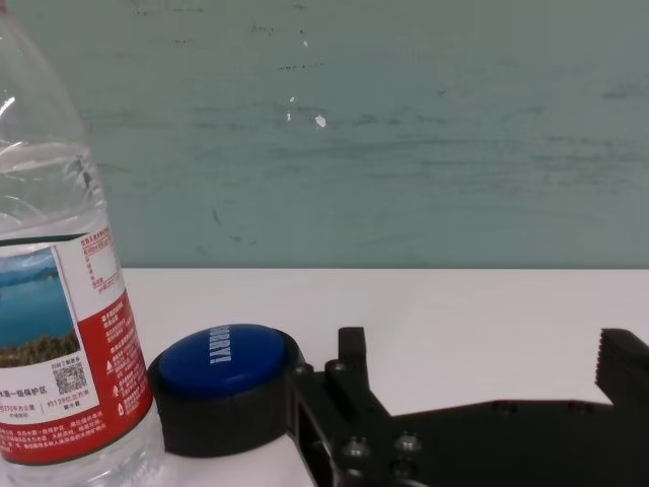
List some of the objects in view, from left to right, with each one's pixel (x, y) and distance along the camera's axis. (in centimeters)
1. clear plastic water bottle: [78, 408]; 23.4 cm
2. blue and black button: [218, 391]; 28.3 cm

